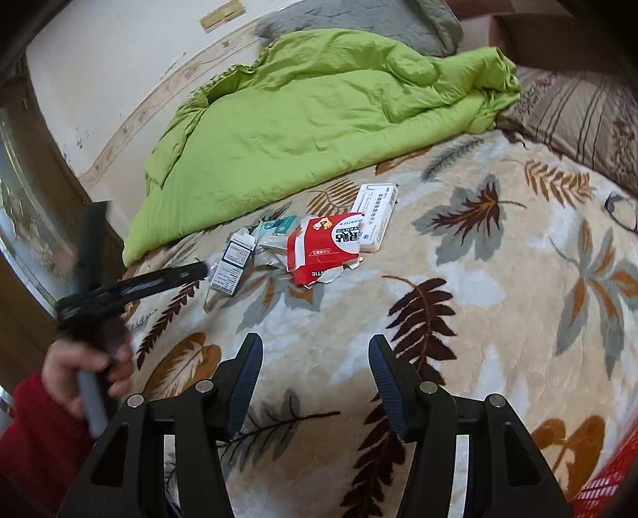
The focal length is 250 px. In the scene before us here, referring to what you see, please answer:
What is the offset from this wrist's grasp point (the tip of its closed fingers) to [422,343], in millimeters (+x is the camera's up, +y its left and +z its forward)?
(-15, -81, 39)

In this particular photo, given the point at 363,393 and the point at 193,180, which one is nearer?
the point at 363,393

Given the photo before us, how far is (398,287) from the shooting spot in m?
0.221

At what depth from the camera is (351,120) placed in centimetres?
49.0

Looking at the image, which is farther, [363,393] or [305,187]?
[305,187]

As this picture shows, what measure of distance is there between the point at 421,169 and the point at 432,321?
0.978ft

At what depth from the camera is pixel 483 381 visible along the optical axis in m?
0.123

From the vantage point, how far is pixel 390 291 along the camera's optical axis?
22.2cm

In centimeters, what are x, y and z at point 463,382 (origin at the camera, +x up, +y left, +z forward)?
(-7.1, -10.0, 13.1)

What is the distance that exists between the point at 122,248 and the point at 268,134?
103.9 centimetres

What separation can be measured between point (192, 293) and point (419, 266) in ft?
1.158

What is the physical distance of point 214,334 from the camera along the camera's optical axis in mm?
286

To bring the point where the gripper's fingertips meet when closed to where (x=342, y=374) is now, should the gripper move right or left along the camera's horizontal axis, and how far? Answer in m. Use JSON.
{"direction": "right", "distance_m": 0.021}

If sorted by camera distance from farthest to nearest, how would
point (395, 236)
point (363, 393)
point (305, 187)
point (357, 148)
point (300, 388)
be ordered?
point (305, 187), point (357, 148), point (395, 236), point (300, 388), point (363, 393)

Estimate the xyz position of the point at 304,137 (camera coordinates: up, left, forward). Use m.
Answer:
(0.319, 0.023, 0.500)

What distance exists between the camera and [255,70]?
0.595m

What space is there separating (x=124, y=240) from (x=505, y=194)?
58.46 inches

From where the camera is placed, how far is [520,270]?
0.531ft

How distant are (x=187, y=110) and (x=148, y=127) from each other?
0.367m

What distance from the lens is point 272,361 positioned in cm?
22.0

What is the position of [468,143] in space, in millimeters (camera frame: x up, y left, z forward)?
(266, -308, 366)

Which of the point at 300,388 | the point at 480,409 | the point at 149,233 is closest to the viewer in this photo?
the point at 480,409

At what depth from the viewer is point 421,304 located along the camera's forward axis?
7.68 inches

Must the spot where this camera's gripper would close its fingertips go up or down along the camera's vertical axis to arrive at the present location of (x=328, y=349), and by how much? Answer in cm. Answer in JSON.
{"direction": "down", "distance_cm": 2.7}

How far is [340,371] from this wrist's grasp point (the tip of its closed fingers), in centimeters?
6.9

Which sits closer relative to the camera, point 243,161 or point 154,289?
point 154,289

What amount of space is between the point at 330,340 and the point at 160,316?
1.078 feet
